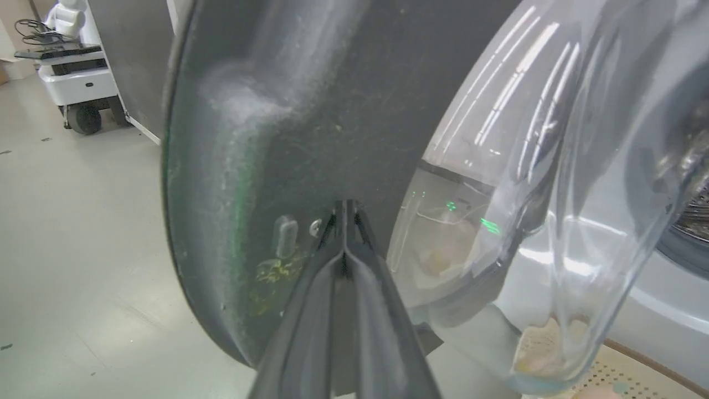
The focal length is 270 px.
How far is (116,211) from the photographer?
980mm

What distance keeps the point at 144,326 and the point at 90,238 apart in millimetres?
472

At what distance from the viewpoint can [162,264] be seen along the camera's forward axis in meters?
0.77

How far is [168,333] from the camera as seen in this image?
603 mm

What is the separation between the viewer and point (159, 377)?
52.9 cm

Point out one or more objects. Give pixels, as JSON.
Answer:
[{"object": "door", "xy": [332, 111]}]

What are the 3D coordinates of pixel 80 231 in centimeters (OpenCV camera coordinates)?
(-92.3, 13.3, 88.0)

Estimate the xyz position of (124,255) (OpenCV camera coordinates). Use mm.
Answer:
(-684, 188, 793)

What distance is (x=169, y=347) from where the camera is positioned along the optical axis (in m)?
0.58

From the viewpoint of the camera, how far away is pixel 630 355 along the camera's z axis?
0.41m

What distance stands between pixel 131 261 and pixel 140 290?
130 millimetres

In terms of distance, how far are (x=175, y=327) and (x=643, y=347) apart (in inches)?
36.33

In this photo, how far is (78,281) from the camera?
711 millimetres

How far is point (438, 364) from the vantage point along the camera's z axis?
1.783 ft

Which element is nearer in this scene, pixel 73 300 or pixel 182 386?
pixel 182 386

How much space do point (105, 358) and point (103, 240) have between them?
1.500 feet
